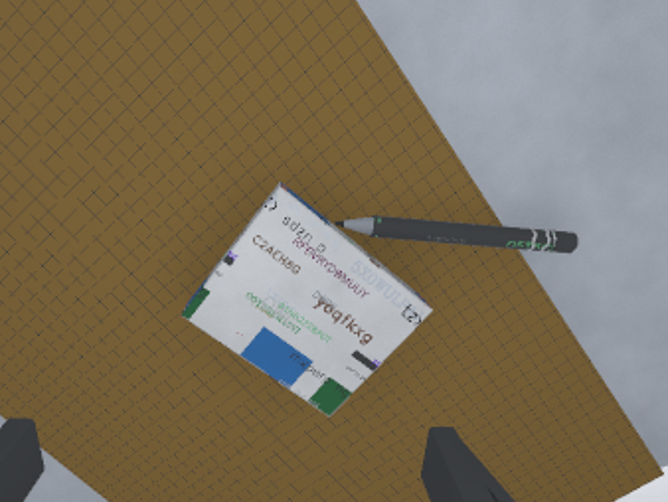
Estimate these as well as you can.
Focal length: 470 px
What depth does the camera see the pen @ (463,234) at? 9.3 in
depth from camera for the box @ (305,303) 8.9 in
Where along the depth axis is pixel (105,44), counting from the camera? 8.2 in
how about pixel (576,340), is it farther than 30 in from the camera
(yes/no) no
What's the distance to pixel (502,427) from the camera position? 11.0 in
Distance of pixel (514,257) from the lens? 10.0 in
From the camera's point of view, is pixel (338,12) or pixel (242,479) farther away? pixel (242,479)
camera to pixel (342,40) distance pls 8.7 in
